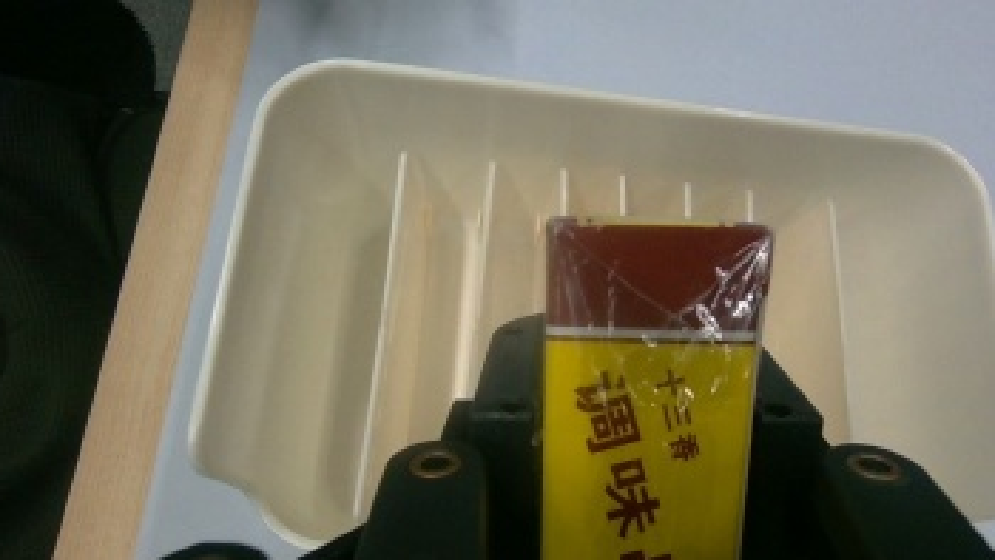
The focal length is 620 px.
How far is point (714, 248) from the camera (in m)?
0.07
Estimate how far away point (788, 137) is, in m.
0.20
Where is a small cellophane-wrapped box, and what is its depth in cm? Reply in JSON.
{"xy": [655, 285], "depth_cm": 7.1}
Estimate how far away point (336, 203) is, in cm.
23.0
